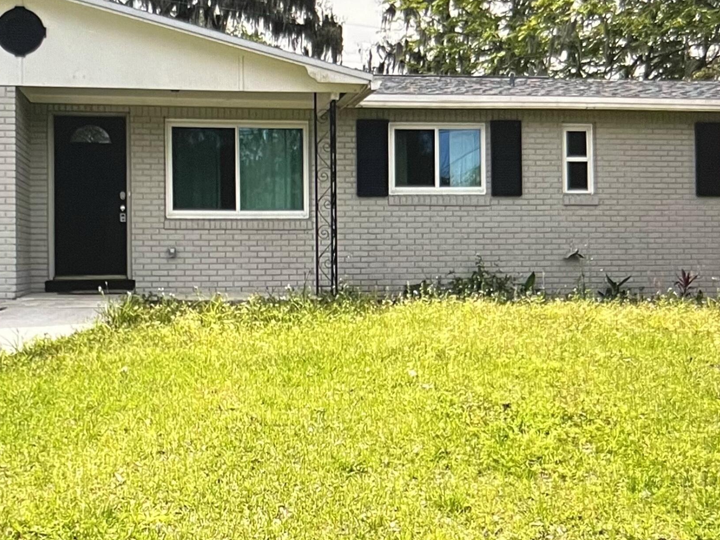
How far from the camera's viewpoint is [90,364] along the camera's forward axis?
4.56 m

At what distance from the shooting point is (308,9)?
54.1 ft

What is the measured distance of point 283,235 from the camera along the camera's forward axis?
883 cm

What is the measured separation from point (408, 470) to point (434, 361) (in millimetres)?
1533

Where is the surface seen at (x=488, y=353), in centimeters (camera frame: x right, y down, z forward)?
(87, 56, 481)

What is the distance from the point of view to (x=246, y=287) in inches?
343

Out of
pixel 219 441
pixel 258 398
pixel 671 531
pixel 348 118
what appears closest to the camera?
pixel 671 531

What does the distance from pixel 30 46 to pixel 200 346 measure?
442cm

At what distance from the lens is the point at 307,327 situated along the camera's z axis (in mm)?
5868

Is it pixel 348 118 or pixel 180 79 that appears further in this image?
pixel 348 118

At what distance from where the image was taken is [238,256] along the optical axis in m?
8.71

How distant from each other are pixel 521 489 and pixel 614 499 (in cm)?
37

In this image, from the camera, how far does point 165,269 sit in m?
8.52

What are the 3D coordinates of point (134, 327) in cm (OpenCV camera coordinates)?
(-199, 50, 588)

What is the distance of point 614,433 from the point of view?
3.60 m

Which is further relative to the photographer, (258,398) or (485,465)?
(258,398)

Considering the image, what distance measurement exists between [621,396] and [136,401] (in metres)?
2.80

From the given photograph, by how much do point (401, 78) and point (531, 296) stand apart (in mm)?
4019

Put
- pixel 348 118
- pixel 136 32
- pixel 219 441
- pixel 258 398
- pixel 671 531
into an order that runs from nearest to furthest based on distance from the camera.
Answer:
1. pixel 671 531
2. pixel 219 441
3. pixel 258 398
4. pixel 136 32
5. pixel 348 118

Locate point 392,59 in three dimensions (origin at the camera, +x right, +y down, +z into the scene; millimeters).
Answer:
(885, -6052, 19513)

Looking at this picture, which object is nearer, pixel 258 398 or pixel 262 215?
pixel 258 398

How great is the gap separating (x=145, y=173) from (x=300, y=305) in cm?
296

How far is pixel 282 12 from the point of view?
650 inches
